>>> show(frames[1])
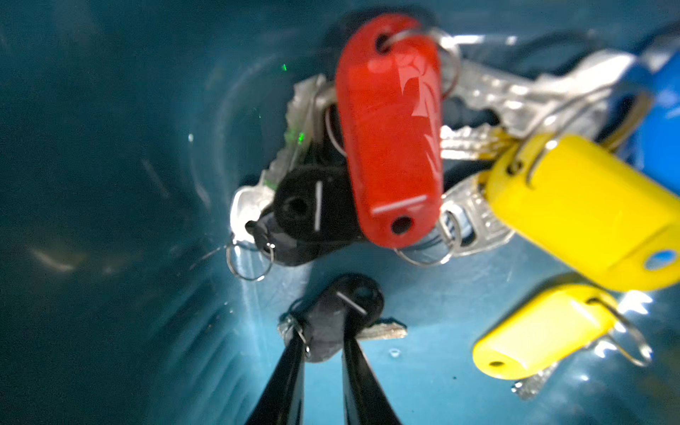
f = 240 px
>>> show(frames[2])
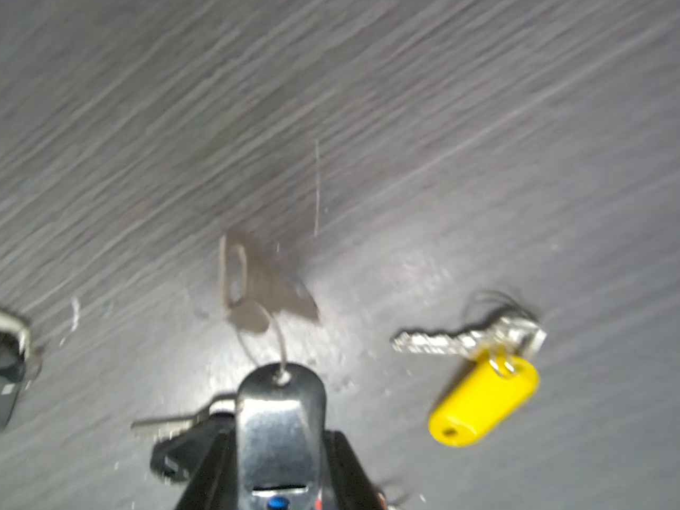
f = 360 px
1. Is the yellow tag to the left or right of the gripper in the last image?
right
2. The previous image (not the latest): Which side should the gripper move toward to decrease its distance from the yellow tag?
right
